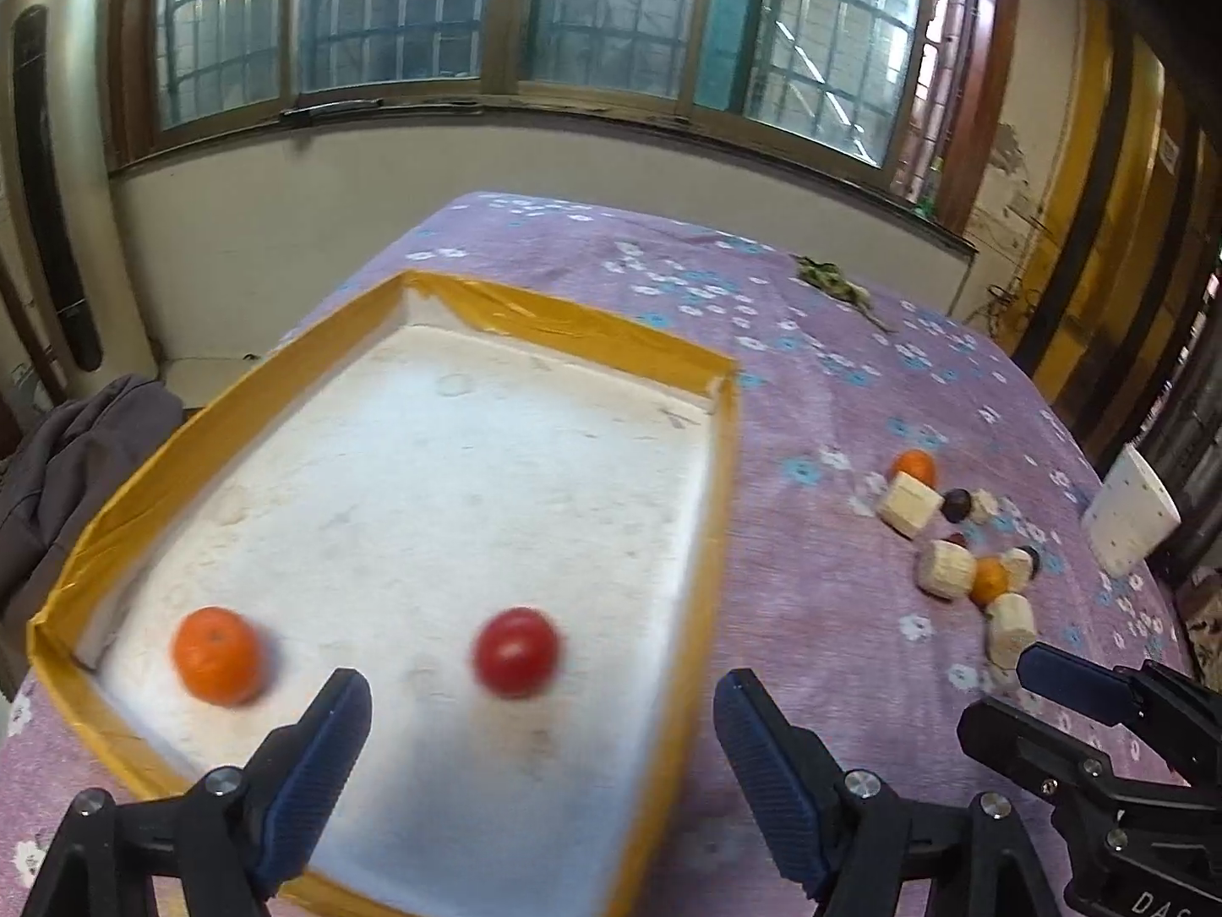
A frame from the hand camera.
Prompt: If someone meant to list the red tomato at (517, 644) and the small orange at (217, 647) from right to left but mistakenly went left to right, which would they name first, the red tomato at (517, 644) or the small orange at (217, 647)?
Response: the small orange

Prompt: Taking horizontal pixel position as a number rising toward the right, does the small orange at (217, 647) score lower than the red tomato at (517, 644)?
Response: yes

